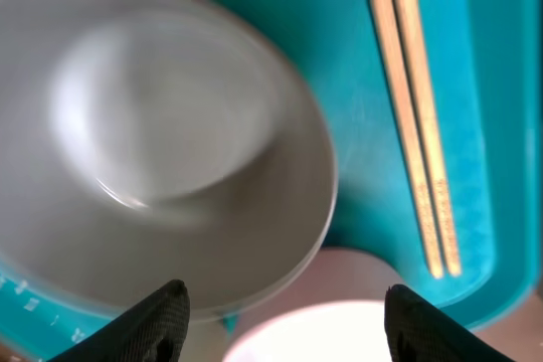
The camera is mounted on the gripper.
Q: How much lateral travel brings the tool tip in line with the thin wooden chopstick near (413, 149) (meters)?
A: right: 0.060
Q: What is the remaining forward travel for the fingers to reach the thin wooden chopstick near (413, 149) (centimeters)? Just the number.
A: 7.4
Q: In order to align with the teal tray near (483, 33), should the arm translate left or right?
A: right
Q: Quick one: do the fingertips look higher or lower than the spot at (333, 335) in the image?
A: higher
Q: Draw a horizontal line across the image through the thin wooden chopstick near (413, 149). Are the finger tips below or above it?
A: below
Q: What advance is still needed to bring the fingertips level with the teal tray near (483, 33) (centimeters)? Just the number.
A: 6.8
